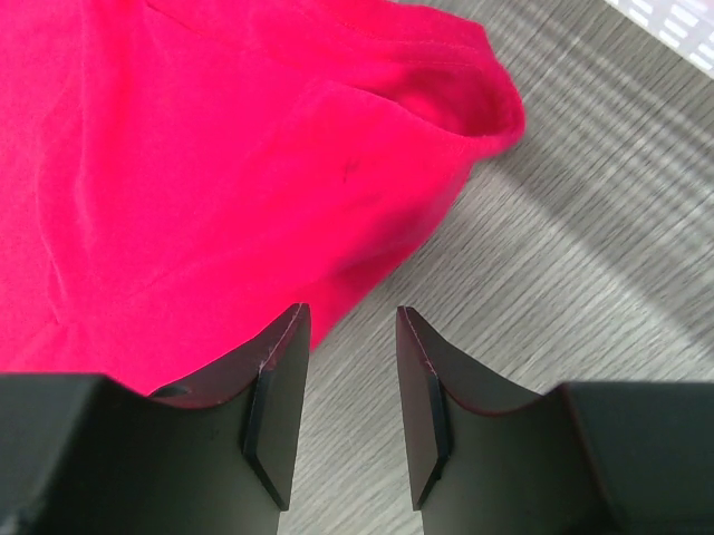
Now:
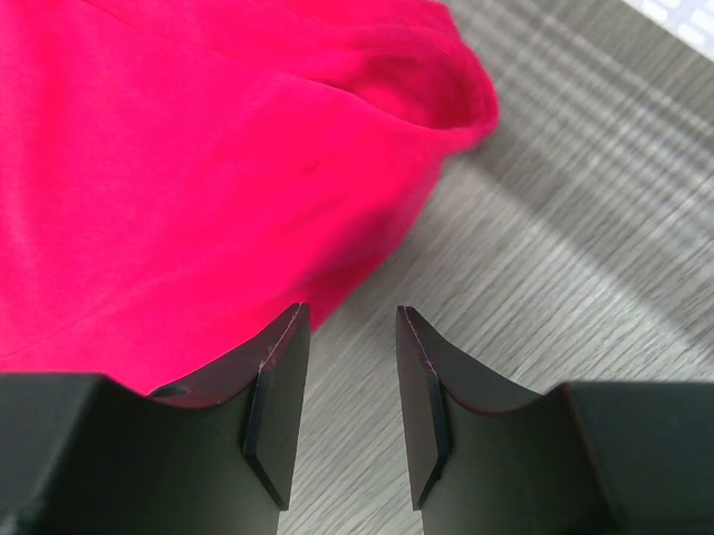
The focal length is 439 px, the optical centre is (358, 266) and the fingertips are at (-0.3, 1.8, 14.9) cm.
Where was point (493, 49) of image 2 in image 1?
[523, 67]
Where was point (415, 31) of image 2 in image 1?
[452, 48]
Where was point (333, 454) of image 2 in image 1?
[357, 427]
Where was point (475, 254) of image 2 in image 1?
[497, 251]
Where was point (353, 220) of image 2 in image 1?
[387, 215]
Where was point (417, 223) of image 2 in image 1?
[446, 220]
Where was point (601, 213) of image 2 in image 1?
[615, 218]
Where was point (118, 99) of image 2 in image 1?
[181, 99]
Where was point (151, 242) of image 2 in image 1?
[203, 229]
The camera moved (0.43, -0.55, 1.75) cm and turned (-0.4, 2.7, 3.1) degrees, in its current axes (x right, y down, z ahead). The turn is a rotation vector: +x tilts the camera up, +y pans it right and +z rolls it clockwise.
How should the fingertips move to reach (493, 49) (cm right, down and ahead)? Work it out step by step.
In image 1: (523, 67)
Lens distortion: small
Without the rotation = (523, 67) rotated by (0.4, -2.7, -3.1) degrees = (489, 58)
Parallax in y = 58 - 49 = 9 px, too small to triangulate
Depth ≈ 14.2 cm
Right of the camera = (x - centre x) · depth / focal length = (493 - 358) · 14.2 / 439 = 4.4 cm
Down from the camera = (y - centre y) · depth / focal length = (49 - 266) · 14.2 / 439 = -7.0 cm
Offset = (right, down, depth) - fingertips = (4.4, -7.0, 14.2) - (-0.3, 1.8, 14.9) = (4.7, -8.8, -0.7) cm
Would the fingertips close on that exact spot? no
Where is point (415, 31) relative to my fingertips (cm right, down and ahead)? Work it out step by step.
In image 1: (452, 48)
Lens distortion: small
Without the rotation = (452, 48) rotated by (0.4, -2.7, -3.1) degrees = (419, 42)
Parallax in y = 42 - 31 = 11 px
Pixels from centre = 42 - 266 = -224 px
Depth = (focal length · move down - pixels from centre · move ahead) / parallax = (439 · (-0.55) - (-224) · 1.75) / 11 = (-241.45 - (-392)) / 11 = 150.55 / 11 = 13.7 cm
Right of the camera = (x - centre x) · depth / focal length = (415 - 358) · 13.7 / 439 = 1.8 cm
Down from the camera = (y - centre y) · depth / focal length = (31 - 266) · 13.7 / 439 = -7.3 cm
Offset = (right, down, depth) - fingertips = (1.8, -7.3, 13.7) - (-0.3, 1.8, 14.9) = (2.1, -9.1, -1.2) cm
Would the fingertips close on that exact spot? no
